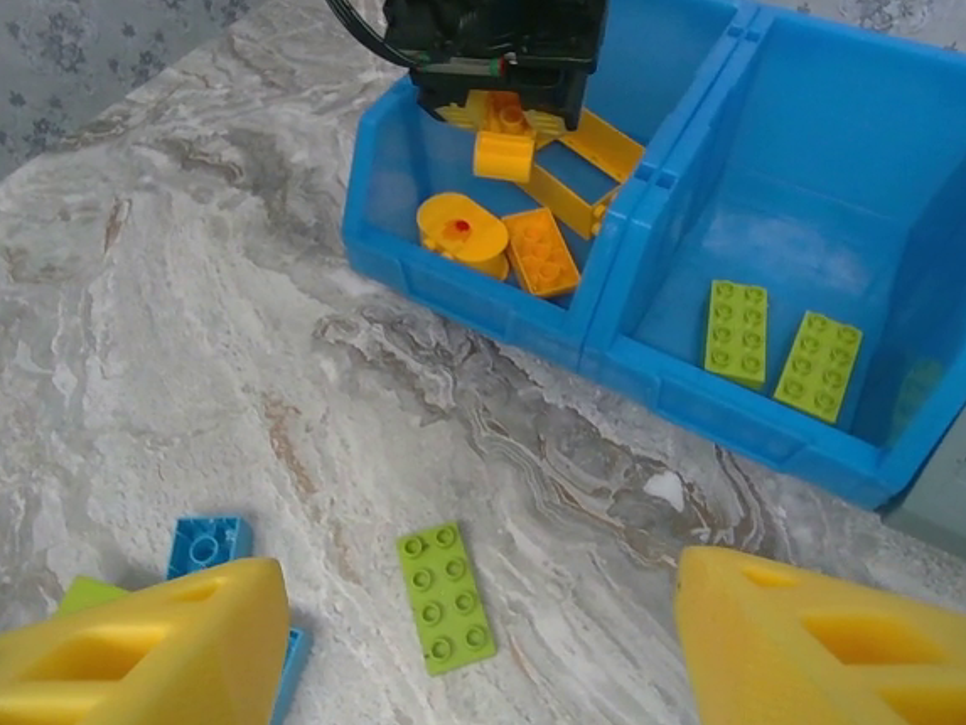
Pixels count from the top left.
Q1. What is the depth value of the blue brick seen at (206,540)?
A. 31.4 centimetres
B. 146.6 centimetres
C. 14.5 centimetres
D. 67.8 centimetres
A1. A

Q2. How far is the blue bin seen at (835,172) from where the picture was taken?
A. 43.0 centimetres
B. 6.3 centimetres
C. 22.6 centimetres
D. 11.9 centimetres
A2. A

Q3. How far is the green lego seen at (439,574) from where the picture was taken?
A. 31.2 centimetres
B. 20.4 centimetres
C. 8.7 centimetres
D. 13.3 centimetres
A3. A

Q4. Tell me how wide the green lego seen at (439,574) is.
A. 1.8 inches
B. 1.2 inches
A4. B

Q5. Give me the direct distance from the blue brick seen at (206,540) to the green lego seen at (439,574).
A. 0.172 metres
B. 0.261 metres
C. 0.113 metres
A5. C

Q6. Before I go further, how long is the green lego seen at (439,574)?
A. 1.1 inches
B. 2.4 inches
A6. B

